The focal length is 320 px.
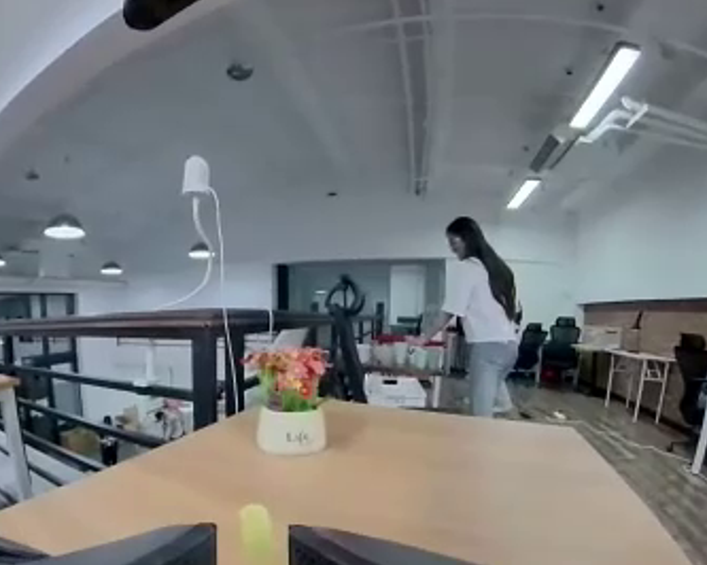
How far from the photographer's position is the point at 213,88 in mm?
2883

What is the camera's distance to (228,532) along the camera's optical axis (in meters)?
0.254

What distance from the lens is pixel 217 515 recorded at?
0.281 m

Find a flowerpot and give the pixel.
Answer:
(294,425)

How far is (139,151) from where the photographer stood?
3481 mm

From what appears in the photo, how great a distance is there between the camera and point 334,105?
3579 millimetres

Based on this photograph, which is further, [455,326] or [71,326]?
[455,326]

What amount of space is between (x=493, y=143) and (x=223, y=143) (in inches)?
133.68

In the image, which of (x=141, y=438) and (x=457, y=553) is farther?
(x=141, y=438)

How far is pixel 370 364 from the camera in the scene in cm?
174.4

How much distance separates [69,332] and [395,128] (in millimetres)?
4184

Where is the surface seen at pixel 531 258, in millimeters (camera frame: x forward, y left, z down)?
(5016, -2723, -446)

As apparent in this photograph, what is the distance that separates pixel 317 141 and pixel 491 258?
3.102 metres

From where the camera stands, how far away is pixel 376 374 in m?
1.653

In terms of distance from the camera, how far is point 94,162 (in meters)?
3.352

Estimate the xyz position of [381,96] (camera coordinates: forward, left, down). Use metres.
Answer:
(3.504, -0.371, -2.005)

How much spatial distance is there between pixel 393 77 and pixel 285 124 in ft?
4.290

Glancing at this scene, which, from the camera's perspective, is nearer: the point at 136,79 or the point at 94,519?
the point at 94,519
